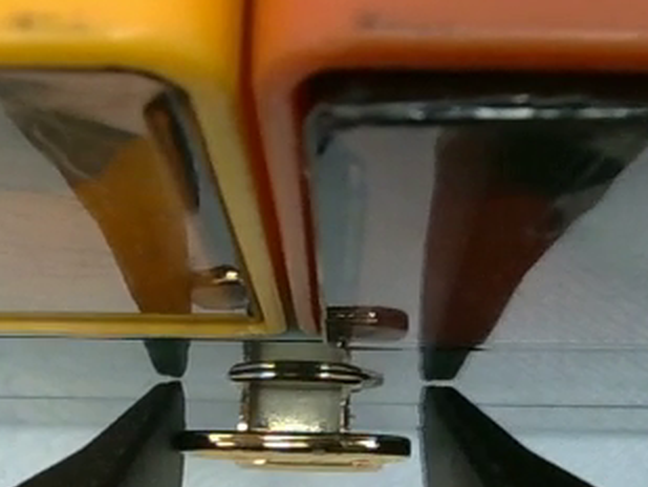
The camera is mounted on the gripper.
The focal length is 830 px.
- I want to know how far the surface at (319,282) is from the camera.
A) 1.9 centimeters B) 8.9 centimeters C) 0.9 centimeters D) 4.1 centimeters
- B
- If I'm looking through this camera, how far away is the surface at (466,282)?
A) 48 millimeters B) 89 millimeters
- B
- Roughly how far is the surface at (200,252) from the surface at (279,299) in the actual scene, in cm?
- 1.6 centimeters
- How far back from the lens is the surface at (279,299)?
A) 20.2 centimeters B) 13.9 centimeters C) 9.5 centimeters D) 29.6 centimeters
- C
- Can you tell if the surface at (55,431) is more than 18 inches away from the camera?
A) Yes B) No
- B
